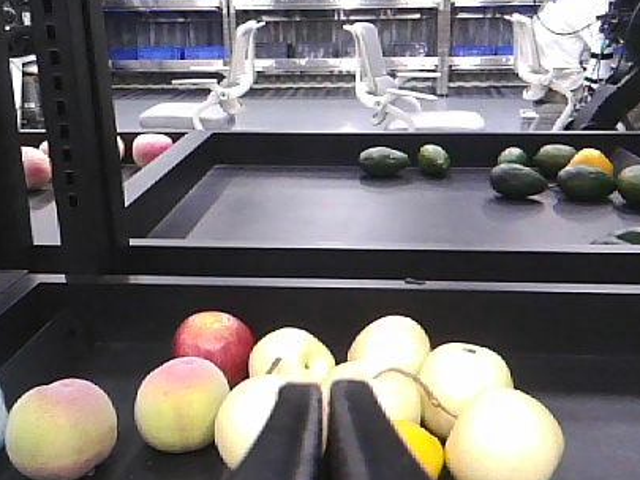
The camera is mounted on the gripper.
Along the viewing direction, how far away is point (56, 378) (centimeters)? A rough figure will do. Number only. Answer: 75
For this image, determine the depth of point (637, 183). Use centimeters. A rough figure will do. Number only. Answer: 124
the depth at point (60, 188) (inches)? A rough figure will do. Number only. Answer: 32
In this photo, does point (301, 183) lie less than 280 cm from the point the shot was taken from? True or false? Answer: True
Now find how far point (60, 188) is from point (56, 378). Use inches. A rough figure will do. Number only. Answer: 8
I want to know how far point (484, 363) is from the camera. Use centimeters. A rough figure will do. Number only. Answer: 63
